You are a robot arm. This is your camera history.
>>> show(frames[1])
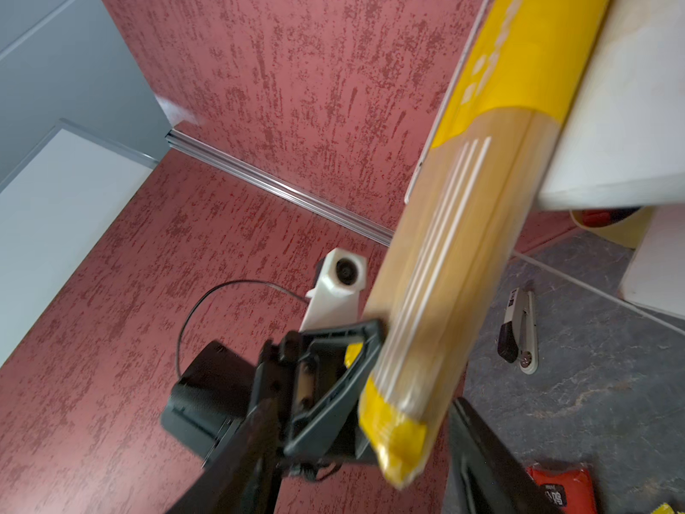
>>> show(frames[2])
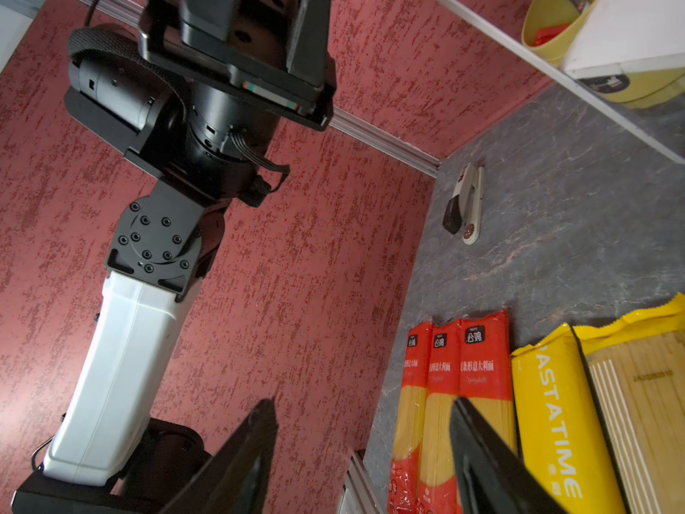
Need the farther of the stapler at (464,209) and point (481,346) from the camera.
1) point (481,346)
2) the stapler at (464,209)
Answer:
2)
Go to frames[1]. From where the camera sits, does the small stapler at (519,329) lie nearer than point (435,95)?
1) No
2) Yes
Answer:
1)
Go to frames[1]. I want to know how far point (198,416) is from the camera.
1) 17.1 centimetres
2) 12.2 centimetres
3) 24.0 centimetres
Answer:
3)
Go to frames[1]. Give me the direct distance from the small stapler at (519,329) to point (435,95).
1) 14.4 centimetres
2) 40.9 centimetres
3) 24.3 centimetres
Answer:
2)
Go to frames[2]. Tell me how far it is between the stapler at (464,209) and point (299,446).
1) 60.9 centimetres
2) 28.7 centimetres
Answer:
1)
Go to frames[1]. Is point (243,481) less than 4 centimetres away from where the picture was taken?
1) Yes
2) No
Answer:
2)
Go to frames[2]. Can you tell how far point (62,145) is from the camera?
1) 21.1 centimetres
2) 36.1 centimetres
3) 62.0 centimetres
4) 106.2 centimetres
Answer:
3)
